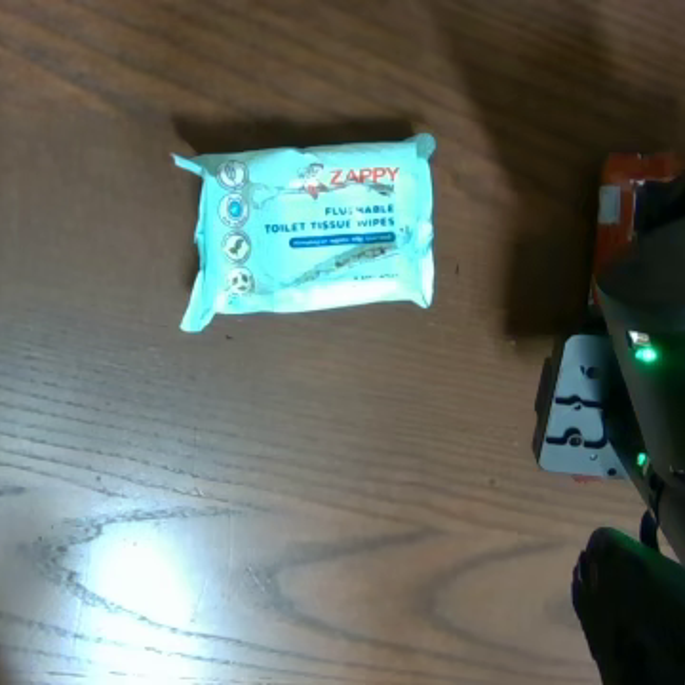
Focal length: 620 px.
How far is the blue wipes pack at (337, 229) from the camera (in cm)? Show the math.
True size ≈ 10.9 cm
Endpoints: (196, 243), (431, 221)
Size in pixels = √((431 - 196)² + (243 - 221)²) = 236 px
Depth = focal length × true size / size in pixels = 620 × 10.9 / 236 = 28.6 cm
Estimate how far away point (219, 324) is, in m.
0.305
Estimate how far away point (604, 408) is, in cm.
25.1
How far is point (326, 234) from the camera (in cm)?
27.6
